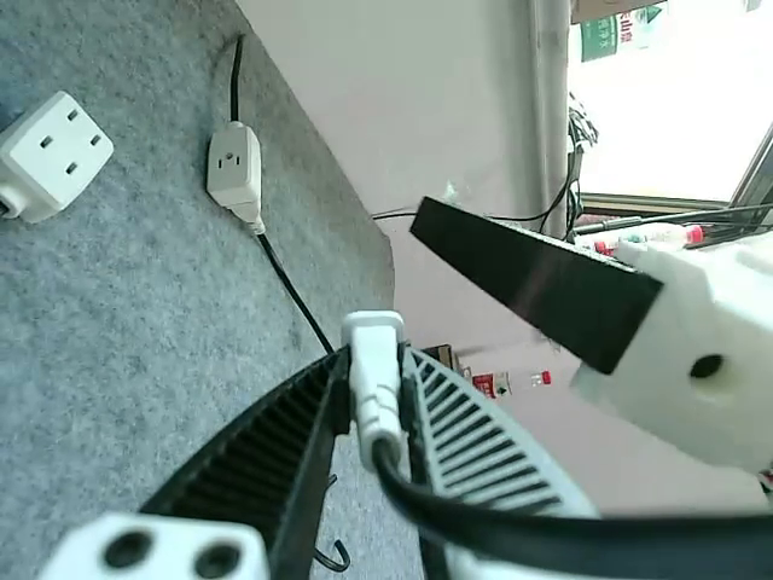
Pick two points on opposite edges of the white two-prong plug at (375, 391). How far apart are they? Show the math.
Actual size ~ 1.0 cm
Endpoints: (350, 391), (399, 391)
Size in the image = 399 - 350 = 49 px
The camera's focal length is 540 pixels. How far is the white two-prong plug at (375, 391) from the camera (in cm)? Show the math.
Depth = focal length * actual size / size in the image = 540 * 1.0 / 49 = 11.0 cm
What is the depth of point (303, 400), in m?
0.110
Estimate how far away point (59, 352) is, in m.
0.206
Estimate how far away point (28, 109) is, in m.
0.217
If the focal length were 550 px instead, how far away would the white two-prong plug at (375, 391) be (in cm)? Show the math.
Depth = focal length * actual size / size in the image = 550 * 1.0 / 49 = 11.2 cm
